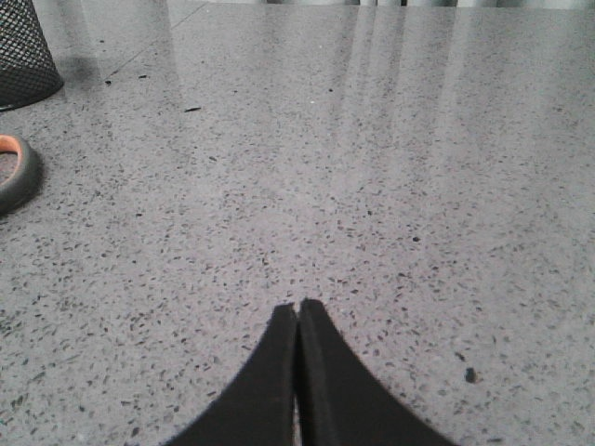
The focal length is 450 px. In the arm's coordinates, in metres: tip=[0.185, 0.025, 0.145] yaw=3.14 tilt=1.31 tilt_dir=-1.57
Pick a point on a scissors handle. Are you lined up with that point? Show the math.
Scissors handle: pixel (17, 173)
Spot straight below the gripper: (309, 421)
Error right in the picture ≈ -0.146 m
Error up in the picture ≈ 0.132 m
Picture right, in the arm's axes = (cos(yaw), sin(yaw)) = (cos(3.14), sin(3.14)) = (-1.000, 0.002)
Picture up, in the arm's axes = (-sin(yaw), cos(yaw)) = (-0.002, -1.000)
Move = error right × picture right + error up × picture up = -0.146 × (-1.000, 0.002) + 0.132 × (-0.002, -1.000) = (0.146, -0.132) m
New position = tip + move = (0.185, 0.025) + (0.146, -0.132) = (0.331, -0.107) m
Distance to move = √(0.146² + (-0.132)²) = 0.197 m
Lined up (within 0.02 m)? 0.197 ≥ 0.02, so no
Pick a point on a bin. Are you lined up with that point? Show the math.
Bin: pixel (25, 55)
Spot straight below the gripper: (309, 421)
Error right in the picture ≈ -0.187 m
Error up in the picture ≈ 0.253 m
Picture right, in the arm's axes = (cos(yaw), sin(yaw)) = (cos(3.14), sin(3.14)) = (-1.000, 0.002)
Picture up, in the arm's axes = (-sin(yaw), cos(yaw)) = (-0.002, -1.000)
Move = error right × picture right + error up × picture up = -0.187 × (-1.000, 0.002) + 0.253 × (-0.002, -1.000) = (0.186, -0.253) m
New position = tip + move = (0.185, 0.025) + (0.186, -0.253) = (0.371, -0.228) m
Distance to move = √(0.186² + (-0.253)²) = 0.314 m
Lined up (within 0.02 m)? 0.314 ≥ 0.02, so no
